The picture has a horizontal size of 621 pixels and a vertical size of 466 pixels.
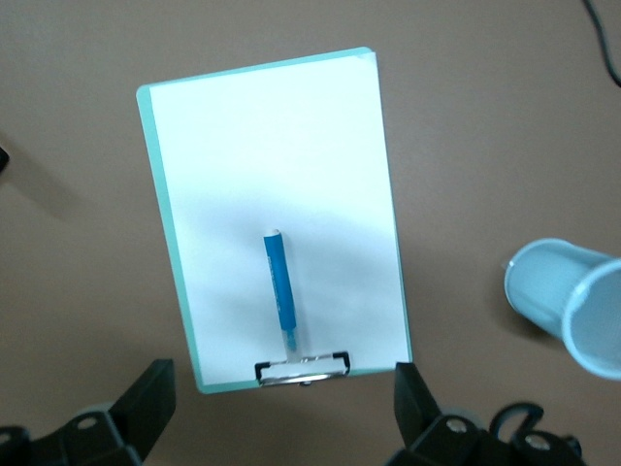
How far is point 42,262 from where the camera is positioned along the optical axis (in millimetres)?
375

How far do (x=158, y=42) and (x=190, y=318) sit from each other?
0.870ft

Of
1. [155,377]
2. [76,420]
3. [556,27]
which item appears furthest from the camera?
[556,27]

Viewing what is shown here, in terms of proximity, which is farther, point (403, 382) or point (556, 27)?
point (556, 27)

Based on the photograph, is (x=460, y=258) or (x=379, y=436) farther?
(x=379, y=436)

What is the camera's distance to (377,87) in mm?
341

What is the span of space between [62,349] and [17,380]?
61mm

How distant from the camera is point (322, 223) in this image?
14.15 inches

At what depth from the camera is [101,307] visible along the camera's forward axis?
0.379 m

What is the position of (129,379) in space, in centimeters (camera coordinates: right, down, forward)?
(-19.1, 15.1, 38.9)

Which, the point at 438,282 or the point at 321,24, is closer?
the point at 321,24

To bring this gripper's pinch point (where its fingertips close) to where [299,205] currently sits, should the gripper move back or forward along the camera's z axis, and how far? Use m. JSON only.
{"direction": "forward", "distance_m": 0.194}

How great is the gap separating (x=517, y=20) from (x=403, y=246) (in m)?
0.224

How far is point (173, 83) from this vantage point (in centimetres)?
34.7

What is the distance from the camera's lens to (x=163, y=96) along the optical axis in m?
0.349

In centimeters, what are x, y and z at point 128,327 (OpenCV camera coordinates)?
(-18.8, 9.5, 38.1)

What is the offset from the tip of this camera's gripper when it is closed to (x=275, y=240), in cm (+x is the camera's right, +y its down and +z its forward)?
(-2.4, -5.5, 18.7)

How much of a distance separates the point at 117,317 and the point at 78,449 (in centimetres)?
31.8

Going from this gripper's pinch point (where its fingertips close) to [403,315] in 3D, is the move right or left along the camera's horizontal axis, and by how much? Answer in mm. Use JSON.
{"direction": "right", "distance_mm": 99}

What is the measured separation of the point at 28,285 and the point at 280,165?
286 millimetres

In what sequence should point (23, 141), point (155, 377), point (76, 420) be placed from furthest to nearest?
1. point (23, 141)
2. point (155, 377)
3. point (76, 420)

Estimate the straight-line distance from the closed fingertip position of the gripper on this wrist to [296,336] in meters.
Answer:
0.213

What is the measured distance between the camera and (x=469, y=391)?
0.378m

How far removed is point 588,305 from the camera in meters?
0.345

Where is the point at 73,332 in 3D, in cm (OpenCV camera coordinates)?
(-24.7, 10.1, 38.4)

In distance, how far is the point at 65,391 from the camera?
0.393m

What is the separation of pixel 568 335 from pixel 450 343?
0.118 meters
